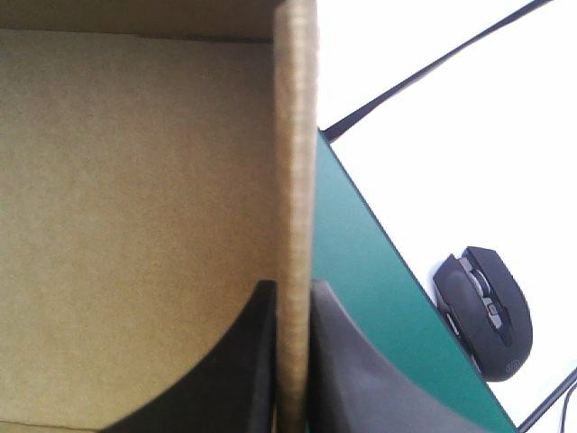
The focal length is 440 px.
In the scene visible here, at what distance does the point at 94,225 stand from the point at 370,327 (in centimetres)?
17.3

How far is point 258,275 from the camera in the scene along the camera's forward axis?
0.177 meters

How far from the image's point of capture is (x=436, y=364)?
0.920ft

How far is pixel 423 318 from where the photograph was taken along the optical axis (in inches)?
10.95

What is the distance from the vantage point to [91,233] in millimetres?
178

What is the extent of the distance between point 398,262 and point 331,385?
0.694 ft

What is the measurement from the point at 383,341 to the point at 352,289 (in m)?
0.038

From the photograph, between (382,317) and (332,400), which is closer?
(332,400)

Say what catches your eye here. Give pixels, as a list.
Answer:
- mouse (487, 311)

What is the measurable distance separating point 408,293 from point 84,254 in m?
0.187

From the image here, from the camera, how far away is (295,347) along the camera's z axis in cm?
8.5

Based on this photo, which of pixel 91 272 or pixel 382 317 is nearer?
pixel 91 272

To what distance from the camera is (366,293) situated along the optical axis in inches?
10.73

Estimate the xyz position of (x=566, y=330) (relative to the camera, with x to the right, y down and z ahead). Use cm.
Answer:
(21.2, 10.3, 34.2)

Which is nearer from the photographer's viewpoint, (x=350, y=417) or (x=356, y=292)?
(x=350, y=417)

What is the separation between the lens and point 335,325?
9.3 cm

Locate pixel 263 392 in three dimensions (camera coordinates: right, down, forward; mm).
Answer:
(-4, 31, 69)

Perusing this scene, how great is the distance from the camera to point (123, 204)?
175 mm
